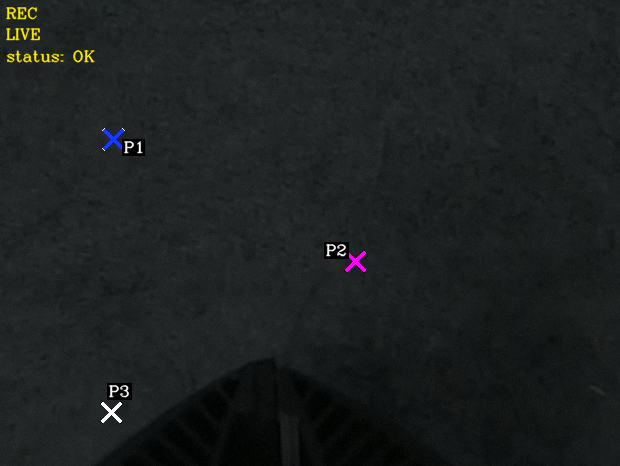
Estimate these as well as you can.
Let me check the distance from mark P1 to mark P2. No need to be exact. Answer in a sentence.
The segment joining mark P1 and mark P2 has a length of 6 cm.
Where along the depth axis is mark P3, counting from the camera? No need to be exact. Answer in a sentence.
The range from the camera to mark P3 is 17 cm.
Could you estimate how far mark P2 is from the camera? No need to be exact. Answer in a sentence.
In this image, the depth of mark P2 is roughly 18 cm.
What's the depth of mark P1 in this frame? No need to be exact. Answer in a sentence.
The estimated depth of mark P1 from the camera is 19 cm.
